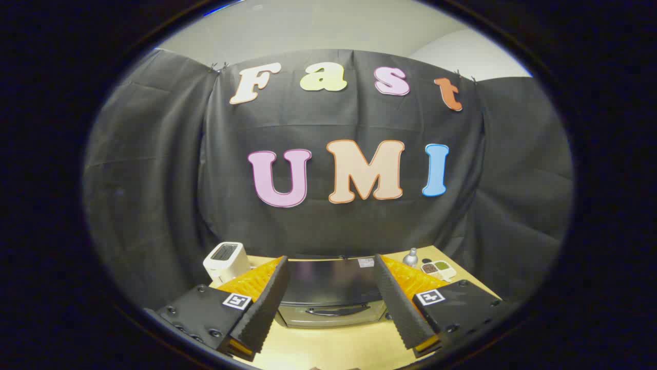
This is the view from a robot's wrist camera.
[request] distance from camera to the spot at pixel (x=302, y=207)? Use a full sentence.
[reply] The spot at pixel (x=302, y=207) sits 0.771 meters from the camera.
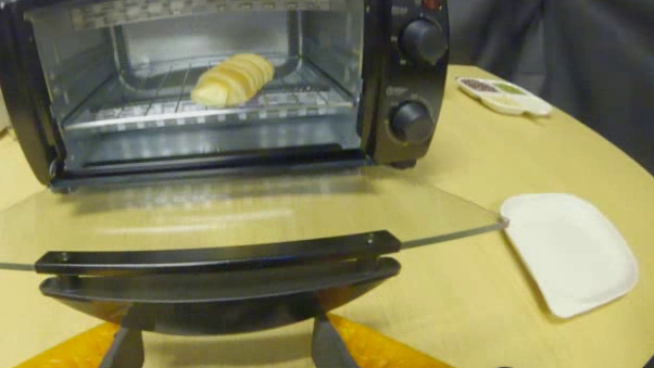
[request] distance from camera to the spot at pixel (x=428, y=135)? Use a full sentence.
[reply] The spot at pixel (x=428, y=135) sits 0.294 meters from the camera.
